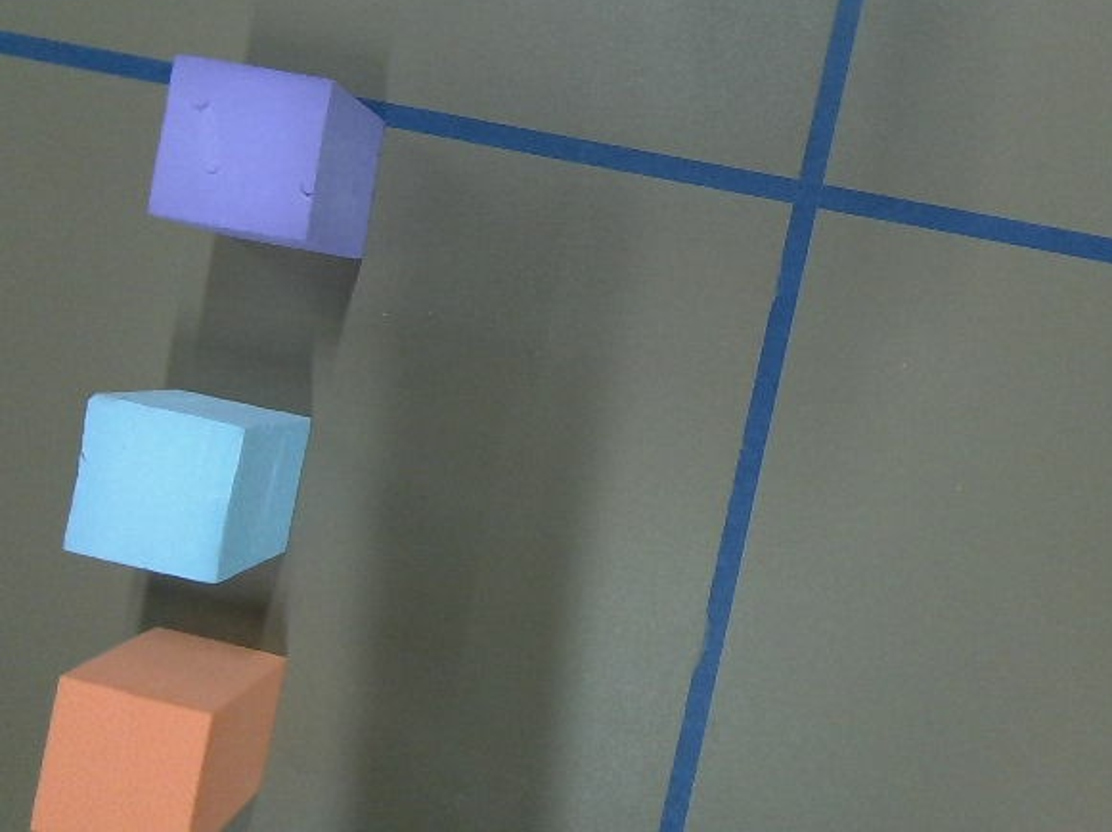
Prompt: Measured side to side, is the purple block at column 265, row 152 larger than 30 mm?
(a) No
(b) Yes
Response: (b) Yes

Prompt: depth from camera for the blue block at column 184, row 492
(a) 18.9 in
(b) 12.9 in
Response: (b) 12.9 in

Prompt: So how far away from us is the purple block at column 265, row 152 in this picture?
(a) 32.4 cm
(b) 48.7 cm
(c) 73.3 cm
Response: (a) 32.4 cm

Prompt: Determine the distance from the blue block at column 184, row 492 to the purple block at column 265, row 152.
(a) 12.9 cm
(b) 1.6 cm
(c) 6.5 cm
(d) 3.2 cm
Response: (a) 12.9 cm

